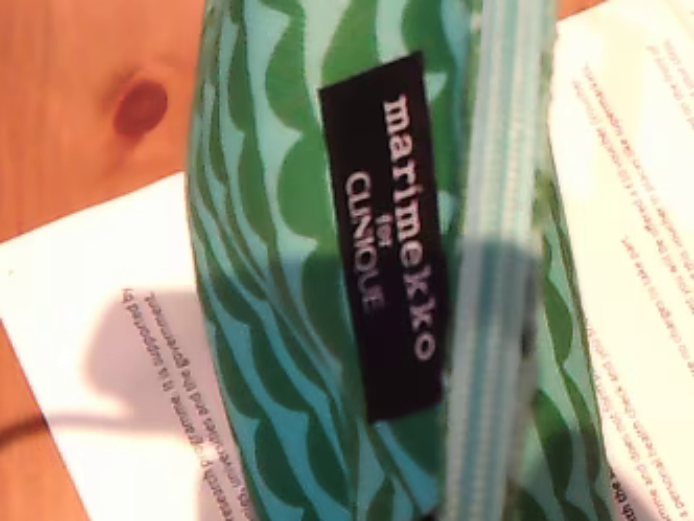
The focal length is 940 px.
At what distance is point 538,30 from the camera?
0.360 ft

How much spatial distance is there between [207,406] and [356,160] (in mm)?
107

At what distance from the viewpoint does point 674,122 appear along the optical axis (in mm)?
259

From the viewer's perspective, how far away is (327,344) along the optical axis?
15.7 centimetres

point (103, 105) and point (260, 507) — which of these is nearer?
point (260, 507)

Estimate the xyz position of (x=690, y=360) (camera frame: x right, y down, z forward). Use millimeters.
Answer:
(90, 26, 241)

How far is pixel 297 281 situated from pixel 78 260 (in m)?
0.10

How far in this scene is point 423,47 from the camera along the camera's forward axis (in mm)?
137

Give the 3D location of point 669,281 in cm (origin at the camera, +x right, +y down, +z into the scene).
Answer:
(8.6, 0.5, 24.6)

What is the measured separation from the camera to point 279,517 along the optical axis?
210 mm

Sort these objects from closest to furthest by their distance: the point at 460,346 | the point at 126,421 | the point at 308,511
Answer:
the point at 460,346 → the point at 308,511 → the point at 126,421

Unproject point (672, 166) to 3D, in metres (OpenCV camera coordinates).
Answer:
(0.089, -0.026, 0.255)

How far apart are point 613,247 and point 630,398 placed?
0.04 meters

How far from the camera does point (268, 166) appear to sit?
16.2 cm

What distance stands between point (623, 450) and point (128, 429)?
12.3cm

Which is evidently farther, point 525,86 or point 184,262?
point 184,262

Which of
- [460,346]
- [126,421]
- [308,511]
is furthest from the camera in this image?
[126,421]

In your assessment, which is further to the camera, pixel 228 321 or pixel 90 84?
pixel 90 84

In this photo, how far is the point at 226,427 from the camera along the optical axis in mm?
231

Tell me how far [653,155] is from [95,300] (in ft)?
0.49

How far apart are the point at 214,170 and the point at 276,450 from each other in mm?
62

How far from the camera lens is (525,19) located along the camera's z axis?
0.11 m

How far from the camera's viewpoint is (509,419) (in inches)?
4.16
